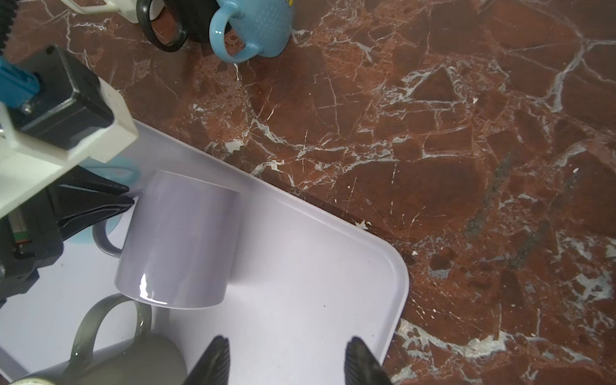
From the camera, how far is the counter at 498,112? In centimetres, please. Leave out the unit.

29.2

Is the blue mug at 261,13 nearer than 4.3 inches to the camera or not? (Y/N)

N

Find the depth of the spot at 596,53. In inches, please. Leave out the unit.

11.8

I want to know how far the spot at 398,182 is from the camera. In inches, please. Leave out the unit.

11.1

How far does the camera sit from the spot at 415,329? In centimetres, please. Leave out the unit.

25.0

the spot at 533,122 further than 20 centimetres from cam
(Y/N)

Y

